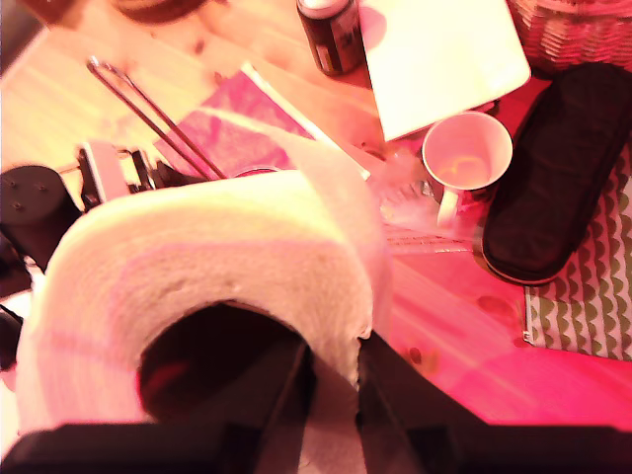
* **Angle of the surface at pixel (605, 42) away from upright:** 4°
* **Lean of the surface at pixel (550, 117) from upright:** 60°
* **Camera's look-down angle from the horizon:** 68°
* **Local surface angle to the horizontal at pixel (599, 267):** 7°
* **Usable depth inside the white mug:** 2.8 inches
